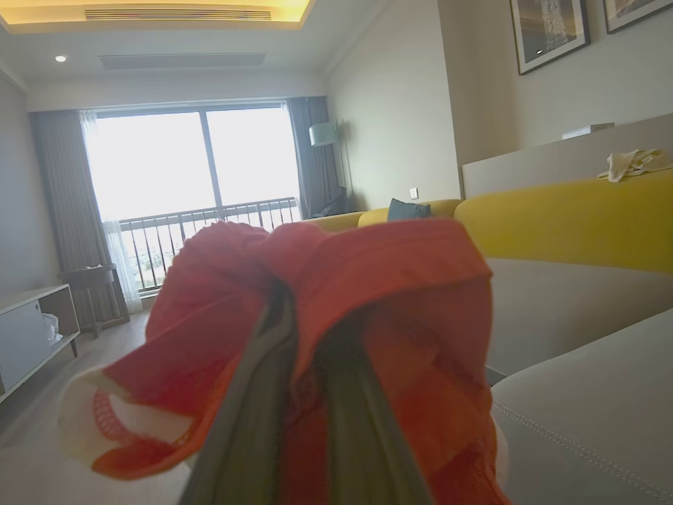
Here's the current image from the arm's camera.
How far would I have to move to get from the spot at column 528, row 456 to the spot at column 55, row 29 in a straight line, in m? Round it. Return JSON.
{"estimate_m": 3.35}
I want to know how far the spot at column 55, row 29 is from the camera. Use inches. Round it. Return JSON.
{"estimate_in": 85}
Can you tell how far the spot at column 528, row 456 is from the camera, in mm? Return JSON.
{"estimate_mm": 529}
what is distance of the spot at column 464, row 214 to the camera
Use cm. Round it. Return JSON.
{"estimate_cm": 183}
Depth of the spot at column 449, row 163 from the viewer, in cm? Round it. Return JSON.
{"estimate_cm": 226}
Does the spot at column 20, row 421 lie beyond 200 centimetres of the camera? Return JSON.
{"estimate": false}
